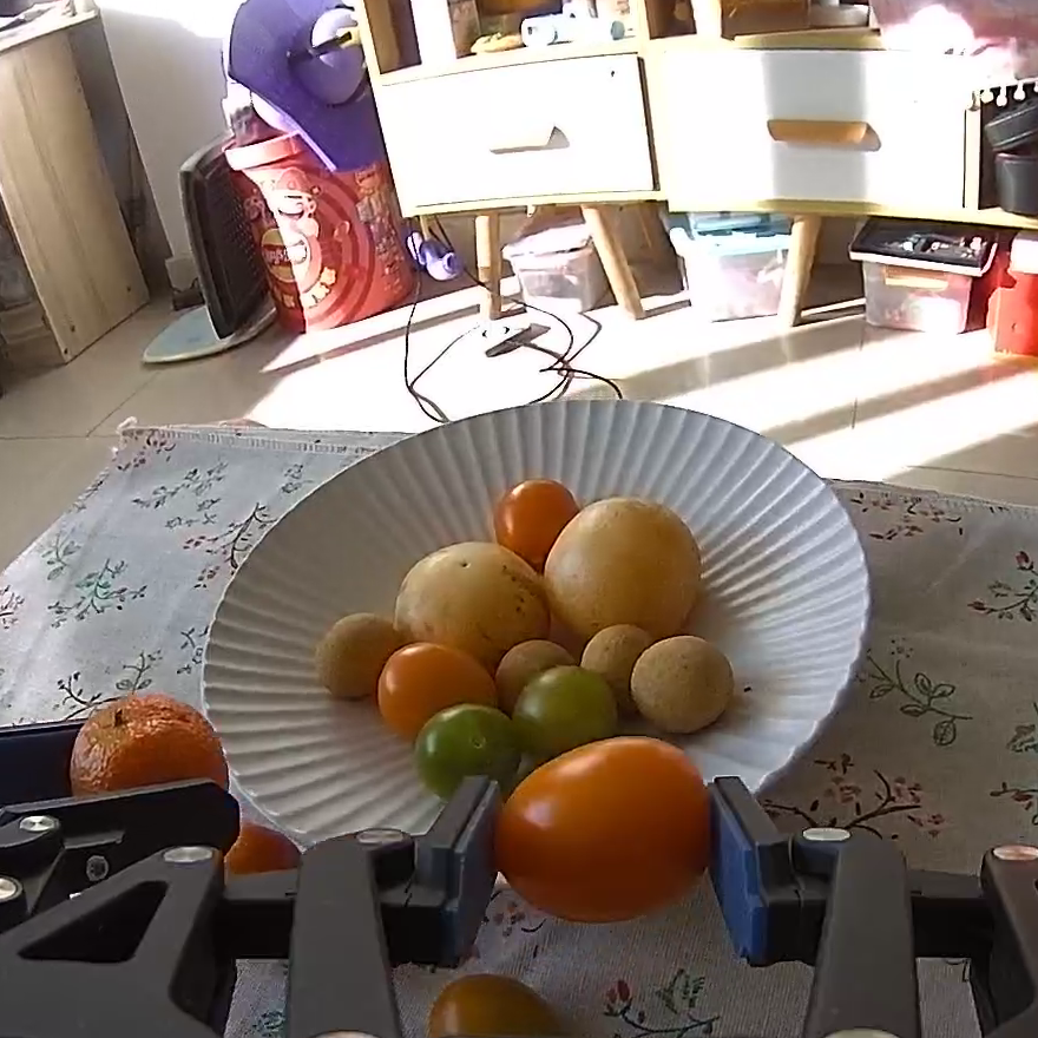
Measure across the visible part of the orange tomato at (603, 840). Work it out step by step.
Real size ≈ 2.7 cm
Edge pixels: (595, 743), (611, 921)
Apparent size = √((611 − 595)² + (921 − 743)²) = 179 px
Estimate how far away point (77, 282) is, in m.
1.520
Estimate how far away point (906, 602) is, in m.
0.291
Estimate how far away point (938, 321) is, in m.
1.078
